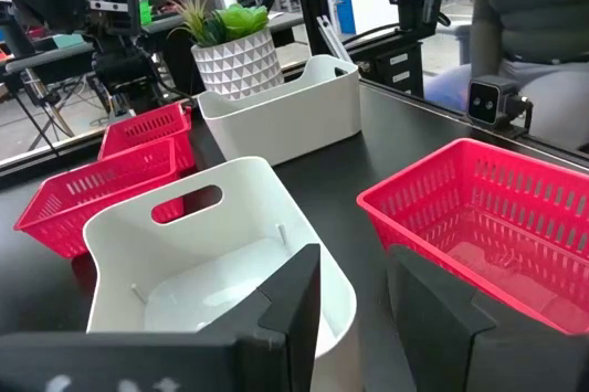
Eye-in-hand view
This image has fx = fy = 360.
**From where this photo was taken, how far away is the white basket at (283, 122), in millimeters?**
Estimated at 486 millimeters.

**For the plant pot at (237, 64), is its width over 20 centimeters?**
No.

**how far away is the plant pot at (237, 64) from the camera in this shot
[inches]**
The depth is 23 inches.

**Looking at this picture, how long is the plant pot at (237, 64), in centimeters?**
13 centimeters, roughly.

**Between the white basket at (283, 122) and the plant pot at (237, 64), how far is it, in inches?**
Around 7 inches.

